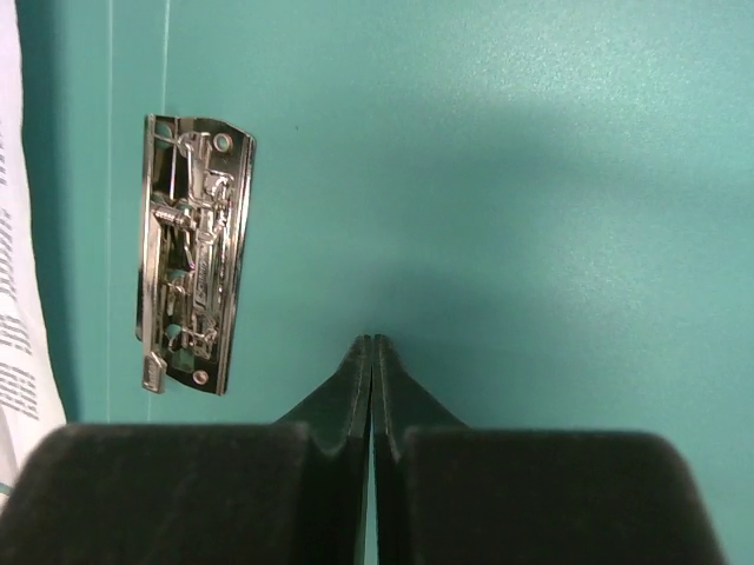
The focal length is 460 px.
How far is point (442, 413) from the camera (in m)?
0.085
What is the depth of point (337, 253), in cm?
14.7
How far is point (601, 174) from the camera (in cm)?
12.0
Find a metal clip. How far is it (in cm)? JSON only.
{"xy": [197, 158], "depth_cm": 14.9}
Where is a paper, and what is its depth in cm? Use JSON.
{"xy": [30, 399], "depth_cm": 21.0}
